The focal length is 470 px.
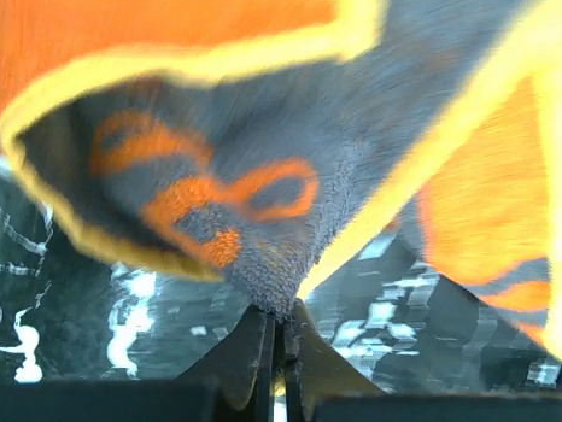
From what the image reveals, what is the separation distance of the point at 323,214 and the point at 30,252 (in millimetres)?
99

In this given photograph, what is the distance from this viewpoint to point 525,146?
197 mm

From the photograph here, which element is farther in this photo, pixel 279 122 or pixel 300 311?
pixel 279 122

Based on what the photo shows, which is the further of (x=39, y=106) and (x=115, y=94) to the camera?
(x=115, y=94)

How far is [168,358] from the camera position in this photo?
19.0cm

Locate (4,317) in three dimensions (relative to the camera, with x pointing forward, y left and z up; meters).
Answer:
(0.159, 0.095, -0.037)

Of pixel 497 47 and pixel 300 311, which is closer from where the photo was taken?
pixel 300 311

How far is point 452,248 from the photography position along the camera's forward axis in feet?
0.69

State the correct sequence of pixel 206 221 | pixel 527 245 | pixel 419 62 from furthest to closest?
1. pixel 527 245
2. pixel 419 62
3. pixel 206 221

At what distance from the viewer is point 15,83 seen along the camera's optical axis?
127 mm

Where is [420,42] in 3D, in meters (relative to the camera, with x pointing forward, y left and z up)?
(0.178, -0.052, 0.062)

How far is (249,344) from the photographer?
99mm

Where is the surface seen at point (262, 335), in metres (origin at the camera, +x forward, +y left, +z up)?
(0.105, 0.004, -0.028)

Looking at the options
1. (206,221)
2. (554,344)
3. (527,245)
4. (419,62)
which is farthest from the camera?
(554,344)

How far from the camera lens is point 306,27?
5.37 inches

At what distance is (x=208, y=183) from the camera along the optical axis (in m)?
0.15

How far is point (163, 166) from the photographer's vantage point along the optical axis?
0.509 ft

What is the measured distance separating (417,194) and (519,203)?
45 mm

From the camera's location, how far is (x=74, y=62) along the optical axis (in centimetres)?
12.6

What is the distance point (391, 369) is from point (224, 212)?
0.491 feet

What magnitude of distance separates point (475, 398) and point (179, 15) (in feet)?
0.42

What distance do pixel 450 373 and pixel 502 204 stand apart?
0.12 meters
